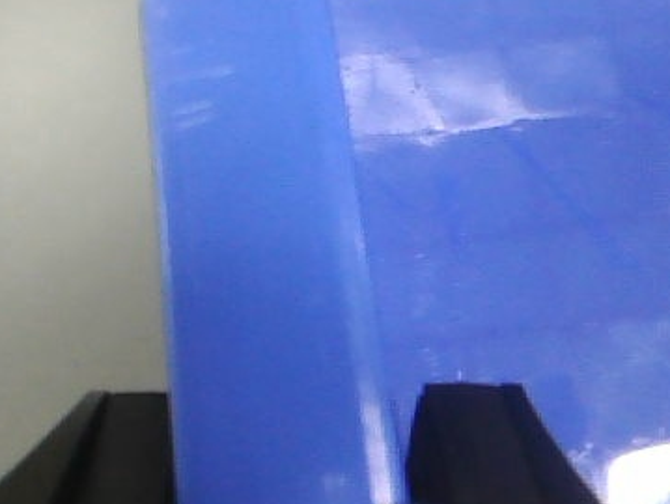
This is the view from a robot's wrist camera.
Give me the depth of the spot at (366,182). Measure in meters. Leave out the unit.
0.270

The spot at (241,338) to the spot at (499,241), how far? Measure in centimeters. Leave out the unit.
19.1

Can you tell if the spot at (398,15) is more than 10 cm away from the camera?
yes

